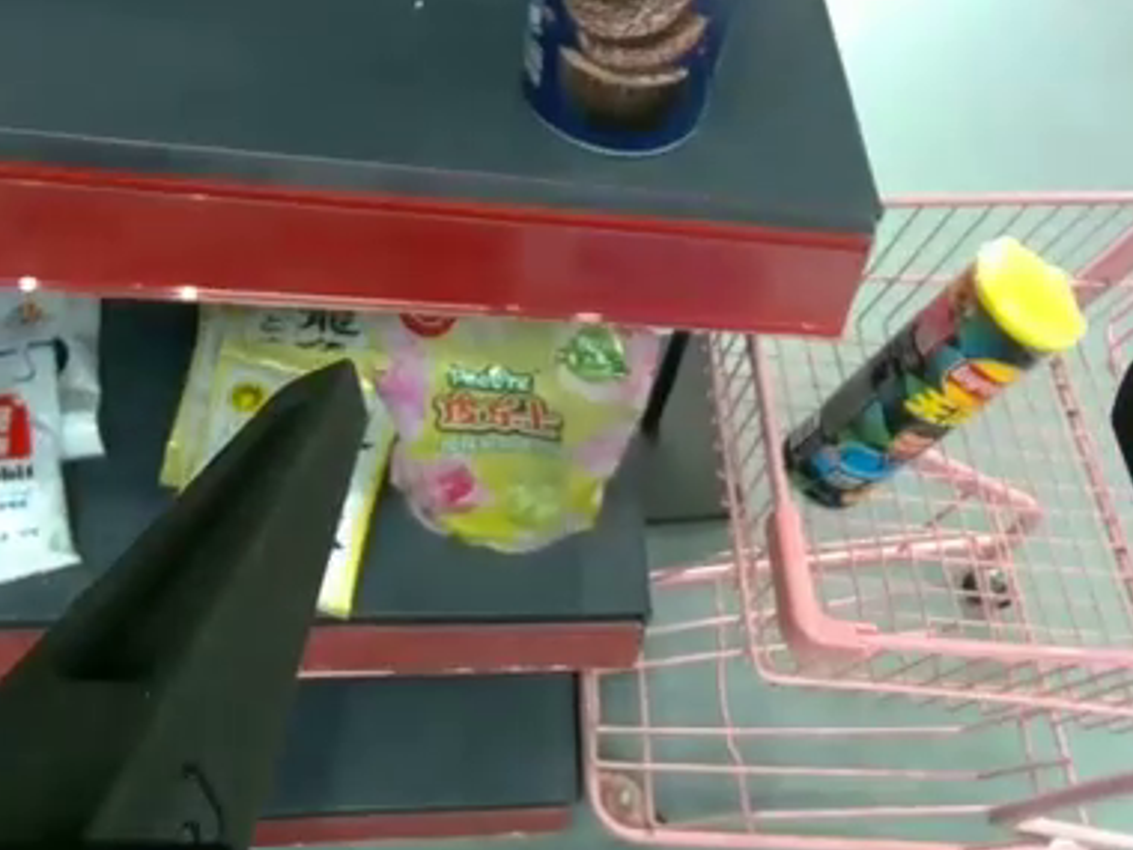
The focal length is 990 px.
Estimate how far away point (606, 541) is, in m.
0.72
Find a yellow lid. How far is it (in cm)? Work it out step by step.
Position in the image: (1024, 284)
Edge pixels: (975, 262), (1082, 333)
Apparent span = √((1082 - 975)² + (333 - 262)²) = 128 px
Physical span ≈ 6.9 cm
Distance from the camera = focal length × physical span / apparent span = 990 × 6.9 / 128 = 53.4 cm
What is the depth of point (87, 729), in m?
0.07
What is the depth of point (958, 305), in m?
0.53
